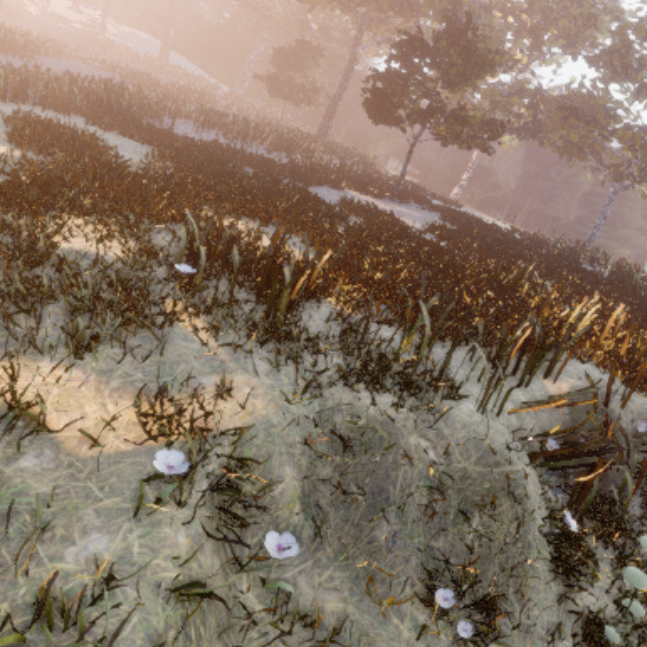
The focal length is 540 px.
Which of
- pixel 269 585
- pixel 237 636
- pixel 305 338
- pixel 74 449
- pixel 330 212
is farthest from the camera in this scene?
pixel 330 212

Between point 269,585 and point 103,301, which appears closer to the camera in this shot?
point 269,585

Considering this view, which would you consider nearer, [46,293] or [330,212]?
[46,293]

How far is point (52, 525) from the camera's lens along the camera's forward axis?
369 cm

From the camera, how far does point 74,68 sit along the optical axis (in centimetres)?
3552

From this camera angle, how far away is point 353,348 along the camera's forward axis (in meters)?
7.20

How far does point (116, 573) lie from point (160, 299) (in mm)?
3856

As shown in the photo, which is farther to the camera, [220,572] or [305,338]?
[305,338]

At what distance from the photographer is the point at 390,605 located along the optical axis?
5.36 m

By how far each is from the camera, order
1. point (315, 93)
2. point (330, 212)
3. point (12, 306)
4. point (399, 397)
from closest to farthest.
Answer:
point (12, 306)
point (399, 397)
point (330, 212)
point (315, 93)

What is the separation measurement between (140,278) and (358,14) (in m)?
35.3

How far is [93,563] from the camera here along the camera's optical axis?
3524mm

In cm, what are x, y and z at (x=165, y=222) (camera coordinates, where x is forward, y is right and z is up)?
(960, -283, 185)

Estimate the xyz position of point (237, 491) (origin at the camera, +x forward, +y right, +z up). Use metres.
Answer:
(4.47, -0.67, -1.30)

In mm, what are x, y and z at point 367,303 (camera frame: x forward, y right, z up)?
(9580, 790, 401)

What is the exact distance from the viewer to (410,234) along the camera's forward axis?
55.6 ft

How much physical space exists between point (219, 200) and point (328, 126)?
30109 mm

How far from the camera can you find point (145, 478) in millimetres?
4267

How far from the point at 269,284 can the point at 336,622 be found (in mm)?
5297

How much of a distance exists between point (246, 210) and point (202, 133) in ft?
48.8

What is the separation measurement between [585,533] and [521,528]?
1.83m

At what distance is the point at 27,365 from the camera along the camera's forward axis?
472 cm

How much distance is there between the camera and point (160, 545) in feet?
12.4
